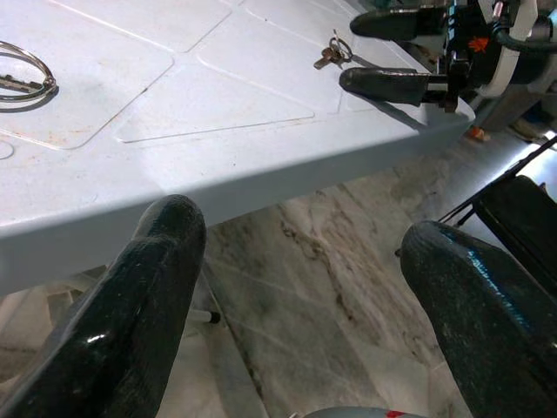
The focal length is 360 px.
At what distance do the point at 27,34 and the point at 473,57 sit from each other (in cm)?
27.5

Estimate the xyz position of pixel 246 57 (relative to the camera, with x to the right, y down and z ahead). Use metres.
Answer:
(-0.028, -0.112, 0.255)

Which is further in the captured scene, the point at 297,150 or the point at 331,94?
the point at 331,94

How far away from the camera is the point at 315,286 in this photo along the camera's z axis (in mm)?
1063

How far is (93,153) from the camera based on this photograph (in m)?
0.152

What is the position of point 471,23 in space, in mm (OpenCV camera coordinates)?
(131, -133, 249)

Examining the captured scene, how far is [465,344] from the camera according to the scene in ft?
0.236

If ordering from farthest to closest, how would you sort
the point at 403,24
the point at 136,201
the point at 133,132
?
the point at 403,24 → the point at 133,132 → the point at 136,201

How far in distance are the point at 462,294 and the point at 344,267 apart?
1109mm

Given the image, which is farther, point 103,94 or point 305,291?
point 305,291

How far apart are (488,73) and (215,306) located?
0.805 meters

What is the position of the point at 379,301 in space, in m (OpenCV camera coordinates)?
(0.299, 0.288, 1.130)

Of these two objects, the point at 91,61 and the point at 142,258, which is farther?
the point at 91,61

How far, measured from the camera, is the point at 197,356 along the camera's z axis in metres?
0.824

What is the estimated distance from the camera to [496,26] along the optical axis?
0.760 feet

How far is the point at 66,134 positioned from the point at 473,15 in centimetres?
26.8

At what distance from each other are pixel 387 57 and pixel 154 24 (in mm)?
230

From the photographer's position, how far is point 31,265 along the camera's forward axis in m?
0.135

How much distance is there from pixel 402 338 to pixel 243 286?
1.703 ft

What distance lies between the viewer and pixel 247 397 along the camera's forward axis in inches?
32.03

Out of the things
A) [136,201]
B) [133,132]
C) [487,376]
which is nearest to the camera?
[487,376]

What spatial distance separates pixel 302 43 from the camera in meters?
0.308

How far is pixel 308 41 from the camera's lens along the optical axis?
315 millimetres
